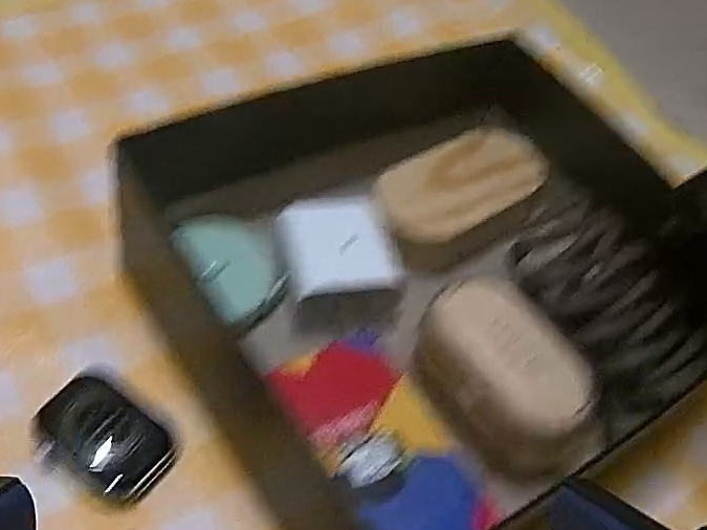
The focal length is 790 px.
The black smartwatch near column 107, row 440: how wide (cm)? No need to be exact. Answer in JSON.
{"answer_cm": 5}
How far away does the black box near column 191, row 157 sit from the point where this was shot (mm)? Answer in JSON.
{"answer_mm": 288}
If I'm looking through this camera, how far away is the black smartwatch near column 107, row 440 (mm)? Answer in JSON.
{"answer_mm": 253}
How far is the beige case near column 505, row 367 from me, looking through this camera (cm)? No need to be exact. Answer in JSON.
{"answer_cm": 26}
